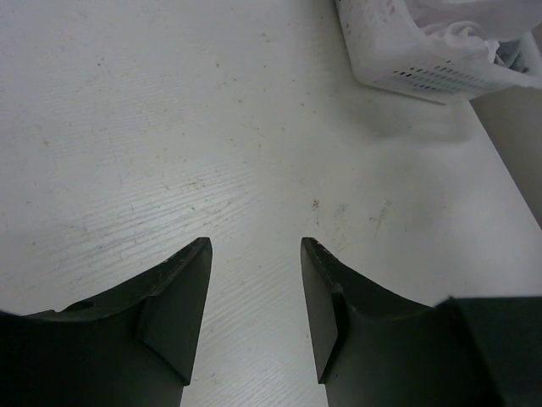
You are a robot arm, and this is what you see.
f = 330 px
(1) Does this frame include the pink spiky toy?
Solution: no
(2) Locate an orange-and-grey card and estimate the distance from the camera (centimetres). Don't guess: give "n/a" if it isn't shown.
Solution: n/a
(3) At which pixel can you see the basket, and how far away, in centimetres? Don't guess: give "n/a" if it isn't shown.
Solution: (423, 76), 36.9 centimeters
